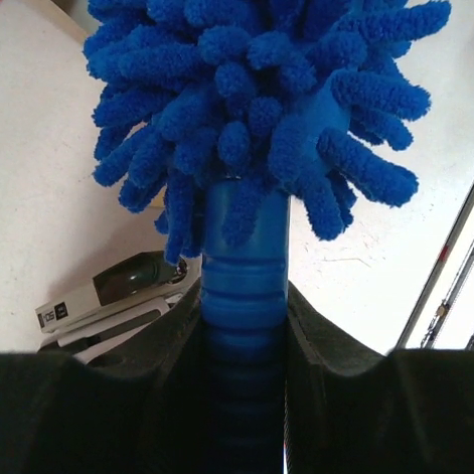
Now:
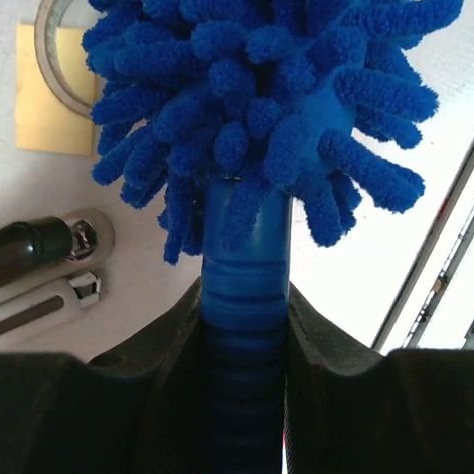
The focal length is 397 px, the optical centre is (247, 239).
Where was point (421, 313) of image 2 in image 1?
[429, 333]
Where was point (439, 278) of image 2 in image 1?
[442, 306]
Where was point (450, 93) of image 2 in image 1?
[444, 171]
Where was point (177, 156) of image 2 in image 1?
moved
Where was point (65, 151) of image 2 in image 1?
hidden
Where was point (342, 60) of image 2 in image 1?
moved
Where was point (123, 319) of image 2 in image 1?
hidden
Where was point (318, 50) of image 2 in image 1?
moved
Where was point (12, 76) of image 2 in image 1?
hidden
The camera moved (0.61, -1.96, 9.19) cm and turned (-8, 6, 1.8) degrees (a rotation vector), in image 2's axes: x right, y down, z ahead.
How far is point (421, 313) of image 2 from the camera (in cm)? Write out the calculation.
Match in image 1: (429, 333)
Lens distortion: small
Corrected for the turn = (429, 333) rotated by (8, -6, -1.8) degrees = (379, 269)
Parallax in y = 269 - 313 = -44 px
Pixels from centre = 269 - 239 = 30 px
Depth = (focal length × move down - pixels from centre × move ahead) / parallax = (397 × (-1.96) - 30 × 9.19) / (-44) = (-778.12 - 275.7) / (-44) = -1053.82 / (-44) = 24.0 cm
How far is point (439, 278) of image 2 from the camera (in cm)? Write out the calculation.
Match in image 1: (442, 306)
Lens distortion: small
Corrected for the turn = (442, 306) rotated by (8, -6, -1.8) degrees = (392, 243)
Parallax in x = 392 - 439 = -47 px
Pixels from centre = 392 - 247 = 145 px
Depth = (focal length × move right - pixels from centre × move ahead) / parallax = (397 × 0.61 - 145 × 9.19) / (-47) = (242.17 - 1332.55) / (-47) = -1090.38 / (-47) = 23.2 cm
